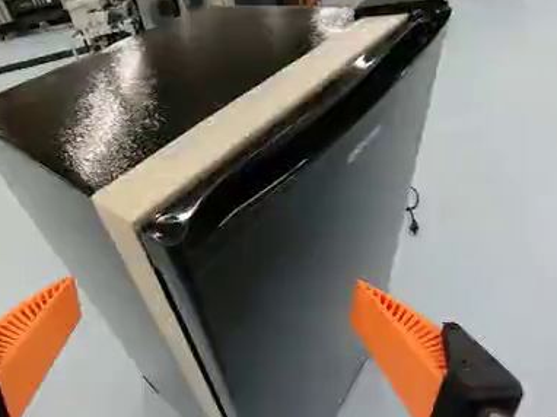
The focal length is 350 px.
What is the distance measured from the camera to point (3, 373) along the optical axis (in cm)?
10.3

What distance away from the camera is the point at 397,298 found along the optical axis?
1.080 metres

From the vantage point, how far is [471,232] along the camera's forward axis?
127.5 centimetres

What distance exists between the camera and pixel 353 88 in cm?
33.4

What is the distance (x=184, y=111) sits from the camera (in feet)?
1.014

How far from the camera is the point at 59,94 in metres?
0.371

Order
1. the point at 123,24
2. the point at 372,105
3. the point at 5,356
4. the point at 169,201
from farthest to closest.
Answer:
the point at 123,24 → the point at 372,105 → the point at 169,201 → the point at 5,356

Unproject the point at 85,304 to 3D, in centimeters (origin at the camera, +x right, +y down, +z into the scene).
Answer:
(-63.8, 31.8, 106.4)

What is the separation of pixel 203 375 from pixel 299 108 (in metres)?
0.270

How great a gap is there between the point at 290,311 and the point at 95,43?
286.2 centimetres

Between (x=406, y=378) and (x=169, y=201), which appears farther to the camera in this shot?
(x=169, y=201)

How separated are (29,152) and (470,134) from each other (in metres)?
1.815

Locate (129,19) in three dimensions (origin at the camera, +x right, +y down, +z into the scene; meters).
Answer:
(-1.121, -1.426, 2.470)

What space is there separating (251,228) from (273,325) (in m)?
0.144

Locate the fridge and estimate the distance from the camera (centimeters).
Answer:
(324, 217), 34.8 centimeters

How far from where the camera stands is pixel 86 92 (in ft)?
1.203

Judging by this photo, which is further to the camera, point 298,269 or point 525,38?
point 525,38

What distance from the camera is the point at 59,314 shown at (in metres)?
0.143
